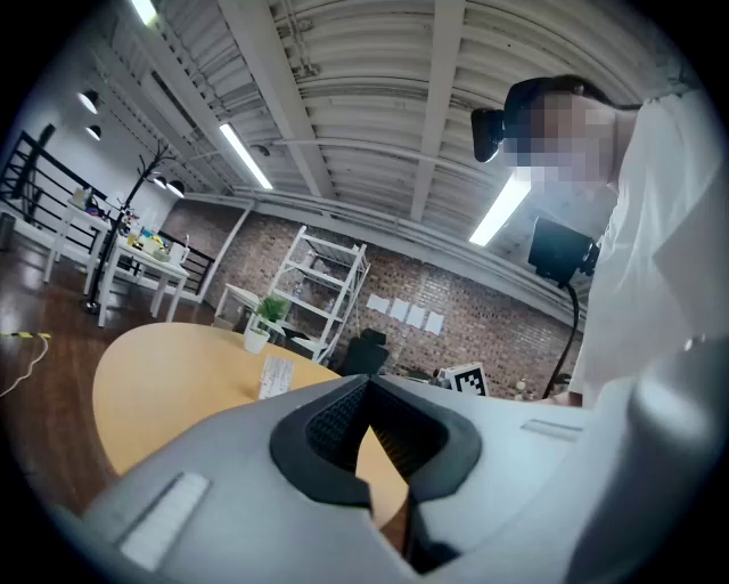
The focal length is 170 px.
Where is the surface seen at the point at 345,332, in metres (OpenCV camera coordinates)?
(-0.343, 0.616, 2.557)

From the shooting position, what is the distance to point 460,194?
188.2 centimetres

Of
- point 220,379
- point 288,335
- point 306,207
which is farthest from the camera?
point 306,207

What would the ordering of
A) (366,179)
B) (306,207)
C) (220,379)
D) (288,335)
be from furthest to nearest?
1. (306,207)
2. (366,179)
3. (288,335)
4. (220,379)

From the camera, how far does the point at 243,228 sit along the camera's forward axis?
3.23 metres

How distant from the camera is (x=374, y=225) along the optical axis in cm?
262.1

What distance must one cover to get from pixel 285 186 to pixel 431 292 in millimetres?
3594

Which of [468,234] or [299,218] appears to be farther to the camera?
[299,218]

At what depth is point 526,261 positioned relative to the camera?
200.4 centimetres

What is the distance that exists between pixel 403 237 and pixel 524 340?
2753 millimetres

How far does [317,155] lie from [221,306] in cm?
267.5

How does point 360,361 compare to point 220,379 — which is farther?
point 360,361

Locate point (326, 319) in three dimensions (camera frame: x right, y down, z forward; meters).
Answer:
(-0.649, 0.433, 2.597)

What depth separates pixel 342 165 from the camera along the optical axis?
86.86 inches

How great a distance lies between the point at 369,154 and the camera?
185.9cm

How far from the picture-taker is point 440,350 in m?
2.42

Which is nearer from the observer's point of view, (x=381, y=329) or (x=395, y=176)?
(x=395, y=176)

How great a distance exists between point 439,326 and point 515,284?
1.62 metres

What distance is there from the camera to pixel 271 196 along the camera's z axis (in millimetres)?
2890

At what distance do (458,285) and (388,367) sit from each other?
1.69m

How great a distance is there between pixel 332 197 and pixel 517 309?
3.80 m

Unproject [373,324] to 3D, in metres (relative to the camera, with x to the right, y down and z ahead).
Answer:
(0.071, 0.492, 2.570)

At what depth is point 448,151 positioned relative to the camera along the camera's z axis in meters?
1.45
